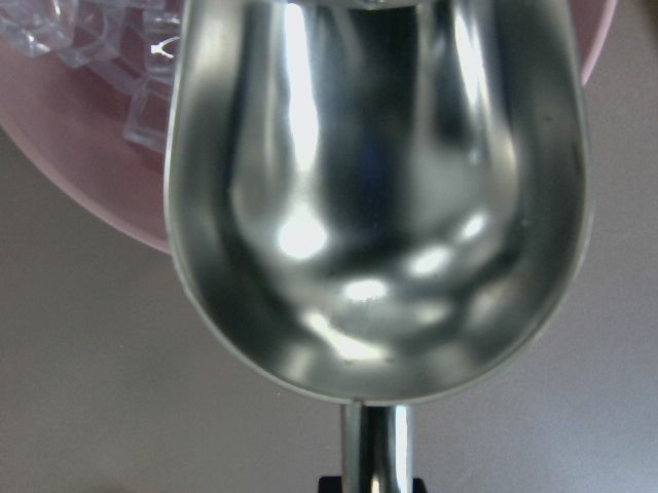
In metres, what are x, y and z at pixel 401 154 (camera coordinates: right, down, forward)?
(0.018, -0.023, 0.122)

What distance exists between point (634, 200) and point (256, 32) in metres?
0.239

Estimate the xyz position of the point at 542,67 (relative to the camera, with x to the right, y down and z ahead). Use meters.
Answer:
(0.053, -0.044, 0.118)

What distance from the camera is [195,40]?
4.73 inches

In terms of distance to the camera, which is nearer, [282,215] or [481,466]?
[282,215]

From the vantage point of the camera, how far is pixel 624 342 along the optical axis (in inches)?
11.34

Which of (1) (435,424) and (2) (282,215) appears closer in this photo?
(2) (282,215)

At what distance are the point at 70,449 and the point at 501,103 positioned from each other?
296mm

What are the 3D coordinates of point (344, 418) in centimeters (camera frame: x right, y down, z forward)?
(0.3, 4.1, 11.3)

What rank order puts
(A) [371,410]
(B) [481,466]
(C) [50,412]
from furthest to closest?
(B) [481,466] > (C) [50,412] > (A) [371,410]

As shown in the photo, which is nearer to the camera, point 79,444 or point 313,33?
point 313,33

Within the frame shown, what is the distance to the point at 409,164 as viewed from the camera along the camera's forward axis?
122 mm

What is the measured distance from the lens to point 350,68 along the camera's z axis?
0.399 feet

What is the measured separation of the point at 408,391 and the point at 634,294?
0.763 feet

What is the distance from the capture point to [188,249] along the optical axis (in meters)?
0.121

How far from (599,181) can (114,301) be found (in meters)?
0.272

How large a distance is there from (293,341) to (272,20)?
81 millimetres

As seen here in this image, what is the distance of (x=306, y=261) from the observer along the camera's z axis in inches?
4.88

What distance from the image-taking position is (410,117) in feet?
0.399

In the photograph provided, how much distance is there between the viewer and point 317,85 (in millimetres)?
122

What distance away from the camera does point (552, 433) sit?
11.88 inches

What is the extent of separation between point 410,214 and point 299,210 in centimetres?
2.9

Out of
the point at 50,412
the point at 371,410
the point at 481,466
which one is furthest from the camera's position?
the point at 481,466
